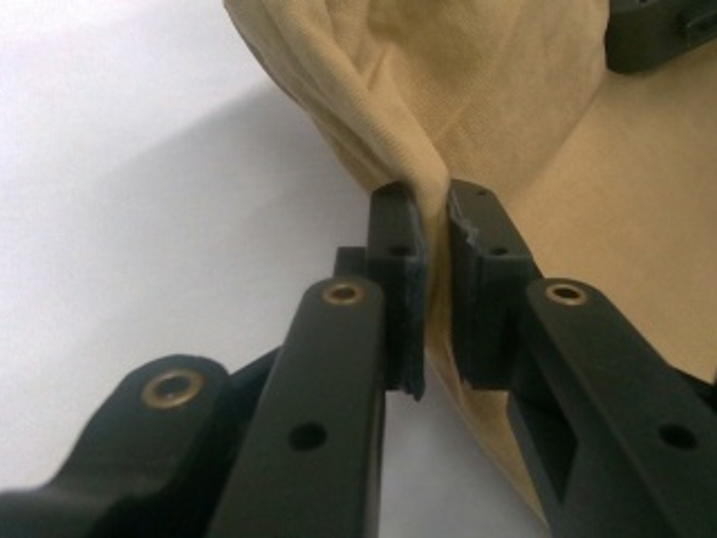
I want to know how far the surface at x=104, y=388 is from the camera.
About 13.0 cm
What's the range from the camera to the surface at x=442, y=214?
About 10.1 cm
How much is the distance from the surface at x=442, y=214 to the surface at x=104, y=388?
About 9.8 cm
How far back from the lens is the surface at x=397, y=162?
About 9.8 cm
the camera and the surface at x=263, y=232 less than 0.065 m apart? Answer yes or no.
No
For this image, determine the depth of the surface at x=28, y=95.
About 16.7 cm
